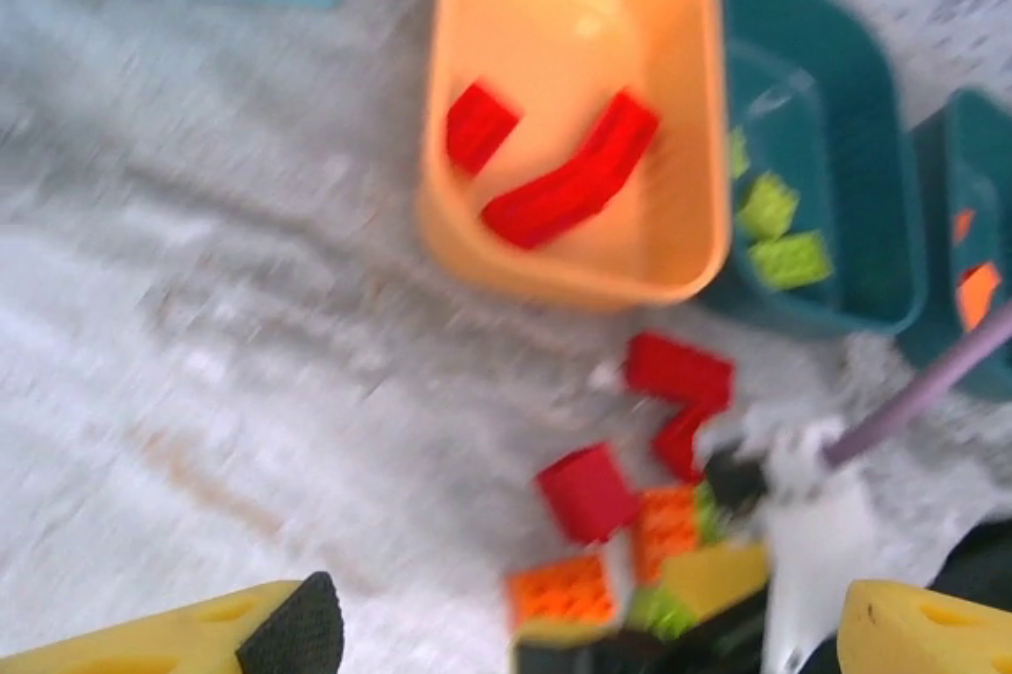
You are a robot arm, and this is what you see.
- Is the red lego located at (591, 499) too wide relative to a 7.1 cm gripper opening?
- no
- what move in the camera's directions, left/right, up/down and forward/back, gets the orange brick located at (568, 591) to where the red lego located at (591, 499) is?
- 1.1 cm to the right, 4.3 cm up, 0.4 cm forward
